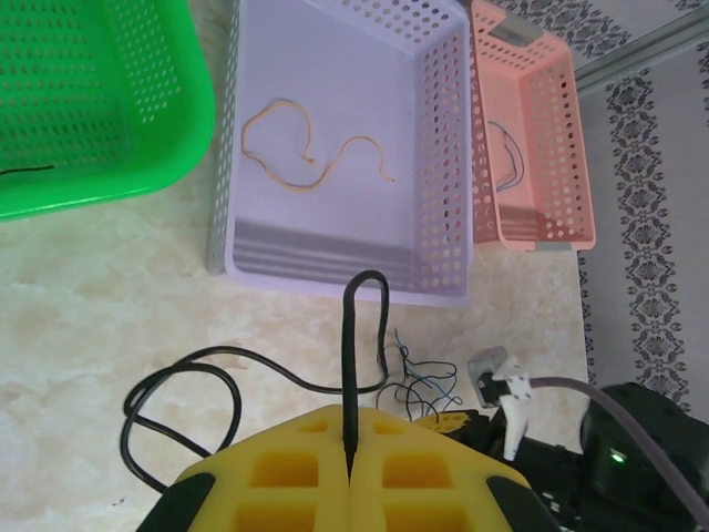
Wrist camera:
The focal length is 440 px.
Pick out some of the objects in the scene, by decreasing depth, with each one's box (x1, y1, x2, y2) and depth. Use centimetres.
1. pink plastic basket: [471, 0, 596, 250]; 65.2 cm
2. purple plastic basket: [208, 0, 473, 306]; 52.6 cm
3. thin blue wire: [394, 328, 463, 416]; 48.7 cm
4. green plastic basket: [0, 0, 216, 219]; 33.8 cm

